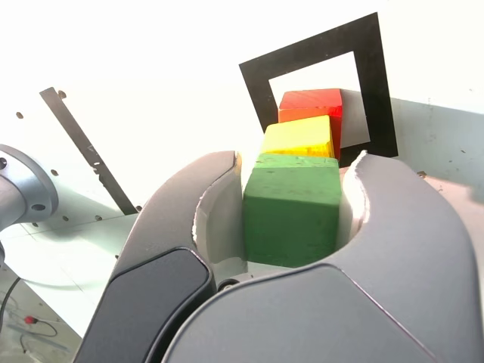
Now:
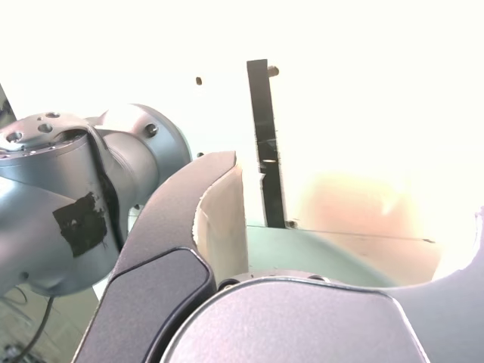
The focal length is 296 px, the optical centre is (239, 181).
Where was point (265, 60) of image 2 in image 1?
[52, 88]
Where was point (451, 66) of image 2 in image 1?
[163, 59]
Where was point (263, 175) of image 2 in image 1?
[98, 175]
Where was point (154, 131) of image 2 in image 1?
[6, 163]
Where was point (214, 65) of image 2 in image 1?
[22, 100]
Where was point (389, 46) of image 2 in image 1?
[118, 55]
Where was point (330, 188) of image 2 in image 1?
[146, 172]
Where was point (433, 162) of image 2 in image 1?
[197, 133]
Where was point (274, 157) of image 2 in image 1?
[99, 160]
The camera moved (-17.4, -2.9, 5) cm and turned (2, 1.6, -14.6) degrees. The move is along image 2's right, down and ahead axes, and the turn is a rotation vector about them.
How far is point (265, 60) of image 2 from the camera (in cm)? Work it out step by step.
Same point in image 1: (52, 88)
Lens distortion: small
Without the rotation = (52, 88) rotated by (-2, -1.6, 14.6) degrees = (71, 53)
Parallax in x = 71 - 265 = -194 px
Pixels from centre = 71 - 239 = -168 px
Depth = (focal length * move right - pixels from centre * move ahead) / parallax = (296 * (-17.4) - (-168) * 5) / (-194) = (-5150.4 - (-840)) / (-194) = -4310.4 / (-194) = 22.2 cm
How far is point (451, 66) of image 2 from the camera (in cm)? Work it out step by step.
Same point in image 1: (163, 59)
Lens distortion: small
Without the rotation = (163, 59) rotated by (-2, -1.6, 14.6) degrees = (187, 54)
Parallax in x = 187 - 451 = -264 px
Pixels from centre = 187 - 239 = -52 px
Depth = (focal length * move right - pixels from centre * move ahead) / parallax = (296 * (-17.4) - (-52) * 5) / (-264) = (-5150.4 - (-260)) / (-264) = -4890.4 / (-264) = 18.5 cm
